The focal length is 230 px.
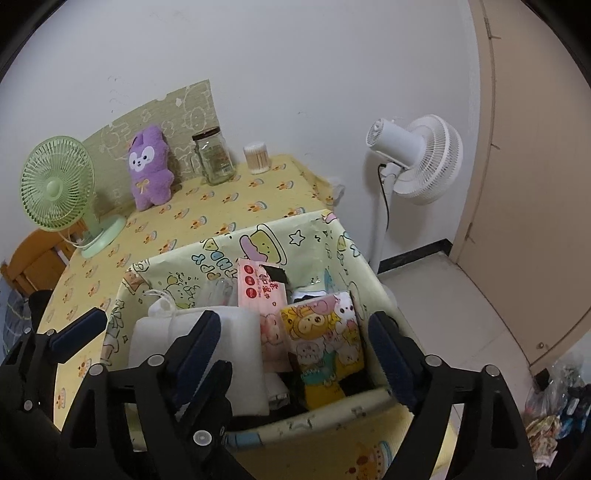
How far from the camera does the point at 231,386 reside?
0.358 ft

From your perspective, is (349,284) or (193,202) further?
(193,202)

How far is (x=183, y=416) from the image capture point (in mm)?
62

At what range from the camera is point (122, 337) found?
13.0cm

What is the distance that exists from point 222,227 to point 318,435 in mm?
353

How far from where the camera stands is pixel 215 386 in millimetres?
83

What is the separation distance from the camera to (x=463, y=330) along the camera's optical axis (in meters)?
0.825

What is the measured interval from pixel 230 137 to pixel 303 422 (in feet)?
2.179

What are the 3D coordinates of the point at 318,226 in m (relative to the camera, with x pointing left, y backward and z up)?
(-0.021, -0.192, 0.024)

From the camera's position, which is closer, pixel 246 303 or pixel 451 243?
pixel 246 303

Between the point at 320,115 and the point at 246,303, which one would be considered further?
the point at 320,115

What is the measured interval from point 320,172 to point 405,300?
2.482ft

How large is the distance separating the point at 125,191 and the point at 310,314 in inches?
28.97

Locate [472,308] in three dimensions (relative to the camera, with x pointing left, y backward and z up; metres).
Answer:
(-0.928, -0.893, -0.280)

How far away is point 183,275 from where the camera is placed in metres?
0.188

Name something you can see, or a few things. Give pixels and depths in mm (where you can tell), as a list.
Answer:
- wooden chair (33,261)
- yellow cartoon tissue pack (325,343): 131 mm
- pink tissue pack (258,292): 169 mm
- cartoon-print fabric storage bin (317,236): 198 mm
- string (166,297)
- white floor fan (417,158): 520 mm

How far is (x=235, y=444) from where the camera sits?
0.069 m

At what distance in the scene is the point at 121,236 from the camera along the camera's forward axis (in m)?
0.445
